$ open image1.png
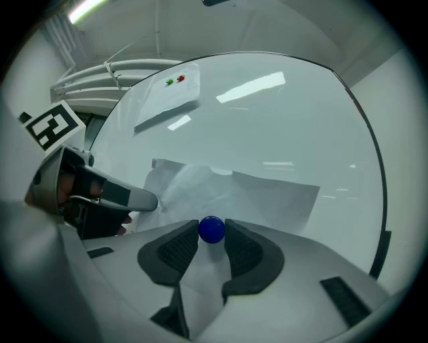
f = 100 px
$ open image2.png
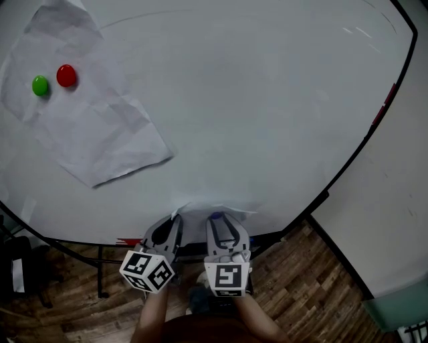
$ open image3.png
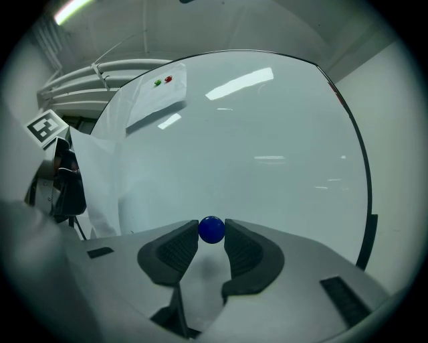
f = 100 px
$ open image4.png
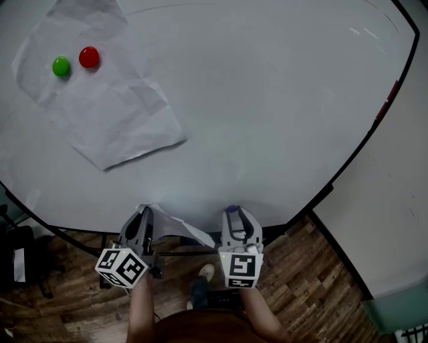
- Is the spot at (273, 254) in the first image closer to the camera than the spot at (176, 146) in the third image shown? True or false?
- true
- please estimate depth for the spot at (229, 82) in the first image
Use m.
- ~0.200 m
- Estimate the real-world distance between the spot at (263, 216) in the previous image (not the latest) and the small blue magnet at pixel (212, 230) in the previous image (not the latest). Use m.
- ~0.071 m
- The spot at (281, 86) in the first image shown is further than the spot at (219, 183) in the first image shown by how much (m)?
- ~0.034 m
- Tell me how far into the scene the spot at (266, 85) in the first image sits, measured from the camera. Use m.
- ~0.173 m
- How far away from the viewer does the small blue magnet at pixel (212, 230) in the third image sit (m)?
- ~0.097 m
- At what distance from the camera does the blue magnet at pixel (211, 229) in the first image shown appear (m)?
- ~0.102 m
